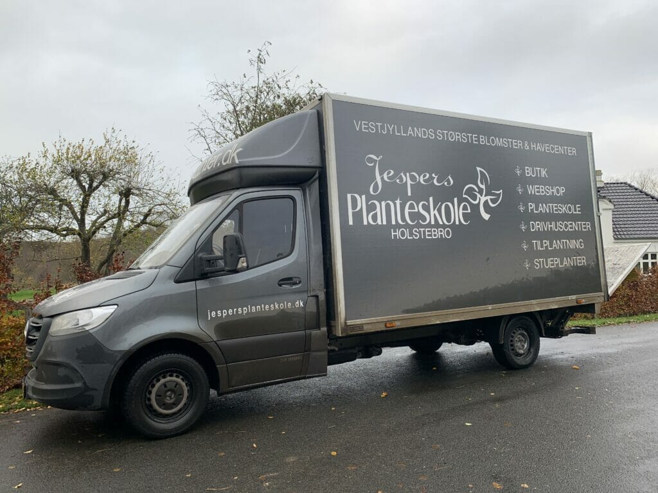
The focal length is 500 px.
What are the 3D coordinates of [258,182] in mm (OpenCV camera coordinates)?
(-754, -685, 5312)

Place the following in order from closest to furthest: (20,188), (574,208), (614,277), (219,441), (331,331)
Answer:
1. (219,441)
2. (331,331)
3. (574,208)
4. (614,277)
5. (20,188)

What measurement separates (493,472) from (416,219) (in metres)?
2.94

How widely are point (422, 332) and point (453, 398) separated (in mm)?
908

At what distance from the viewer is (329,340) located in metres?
5.74

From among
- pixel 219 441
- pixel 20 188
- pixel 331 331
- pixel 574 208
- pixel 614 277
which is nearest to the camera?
pixel 219 441

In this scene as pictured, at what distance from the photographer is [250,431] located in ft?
16.3

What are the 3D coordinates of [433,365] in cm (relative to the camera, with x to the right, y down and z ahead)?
(165, 188, 782)

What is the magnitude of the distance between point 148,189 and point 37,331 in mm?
19217

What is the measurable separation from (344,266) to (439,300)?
1.38m

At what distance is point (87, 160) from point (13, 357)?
1681cm

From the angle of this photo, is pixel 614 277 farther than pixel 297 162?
Yes

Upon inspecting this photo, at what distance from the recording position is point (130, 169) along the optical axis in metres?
22.4

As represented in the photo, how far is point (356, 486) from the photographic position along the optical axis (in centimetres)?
366

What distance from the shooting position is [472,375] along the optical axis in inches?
279

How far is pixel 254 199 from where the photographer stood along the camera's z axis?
17.2ft

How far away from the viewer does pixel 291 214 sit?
17.7ft

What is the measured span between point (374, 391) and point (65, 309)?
12.2 ft

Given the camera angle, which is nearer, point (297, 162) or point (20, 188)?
point (297, 162)

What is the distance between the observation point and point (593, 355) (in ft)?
27.6

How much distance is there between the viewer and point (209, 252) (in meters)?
4.96

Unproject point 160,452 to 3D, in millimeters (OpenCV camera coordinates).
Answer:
(-1490, 1826, 4395)

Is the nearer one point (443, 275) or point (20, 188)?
point (443, 275)
